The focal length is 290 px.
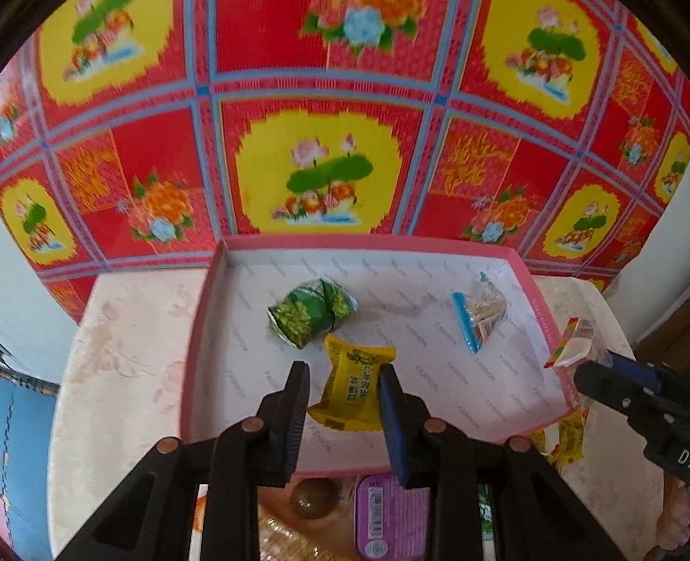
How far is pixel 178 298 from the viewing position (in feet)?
0.684

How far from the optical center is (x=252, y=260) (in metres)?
0.232

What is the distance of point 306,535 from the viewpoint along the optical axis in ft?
0.335

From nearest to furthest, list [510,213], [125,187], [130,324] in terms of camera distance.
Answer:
1. [125,187]
2. [130,324]
3. [510,213]

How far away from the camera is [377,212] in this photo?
0.219m

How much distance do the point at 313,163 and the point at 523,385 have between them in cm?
23.6

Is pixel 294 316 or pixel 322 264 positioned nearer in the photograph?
pixel 294 316

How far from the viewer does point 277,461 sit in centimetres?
6.5

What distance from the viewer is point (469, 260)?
0.260 metres

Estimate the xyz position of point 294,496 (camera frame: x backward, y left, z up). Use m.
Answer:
(-0.121, 0.027, -0.117)

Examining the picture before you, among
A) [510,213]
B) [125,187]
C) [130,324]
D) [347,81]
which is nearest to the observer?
[347,81]

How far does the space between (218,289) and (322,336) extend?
8.9 cm

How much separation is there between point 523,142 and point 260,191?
8.03 inches

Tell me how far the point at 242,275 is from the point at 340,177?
112mm

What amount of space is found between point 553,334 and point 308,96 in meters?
0.260

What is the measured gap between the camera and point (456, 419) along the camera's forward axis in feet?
0.558

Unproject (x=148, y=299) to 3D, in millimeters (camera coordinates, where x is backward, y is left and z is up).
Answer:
(-203, 170, -14)

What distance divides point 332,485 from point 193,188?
21.5cm

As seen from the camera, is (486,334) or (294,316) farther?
(486,334)

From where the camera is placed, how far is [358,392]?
10.9cm

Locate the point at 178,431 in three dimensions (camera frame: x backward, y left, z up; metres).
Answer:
(-0.116, 0.088, -0.078)

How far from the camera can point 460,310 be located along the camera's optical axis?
0.212 metres

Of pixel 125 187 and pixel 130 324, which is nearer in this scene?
pixel 125 187
